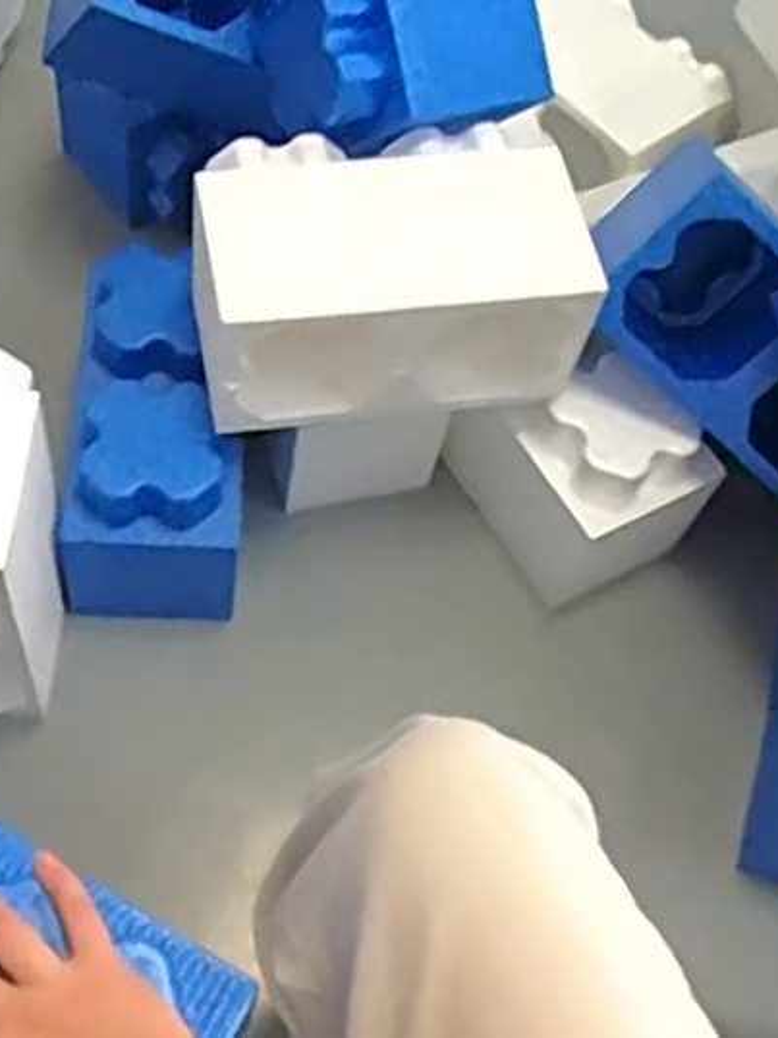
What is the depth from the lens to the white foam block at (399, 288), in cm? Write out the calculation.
Opposite edges: (194, 306), (600, 262)
True size parallel to the image plane ≈ 33.9 cm
Size in the image = √((600 - 194)² + (306 - 262)²) = 408 px
Focal length ≈ 1250 px
Depth = focal length × true size / size in the image = 1250 × 33.9 / 408 = 103.9 cm
